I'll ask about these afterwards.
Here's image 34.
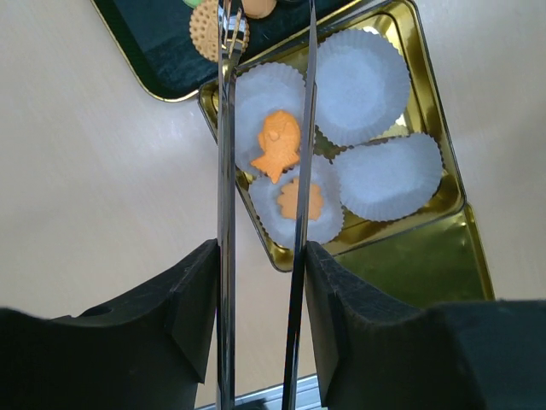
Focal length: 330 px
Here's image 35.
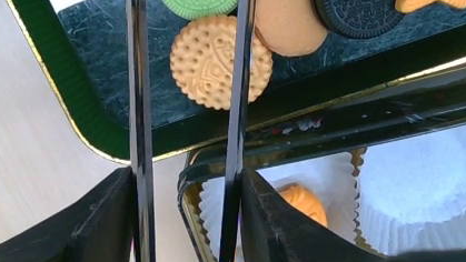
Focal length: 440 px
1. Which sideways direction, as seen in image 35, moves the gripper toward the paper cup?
Right
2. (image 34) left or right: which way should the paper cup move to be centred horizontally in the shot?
Left
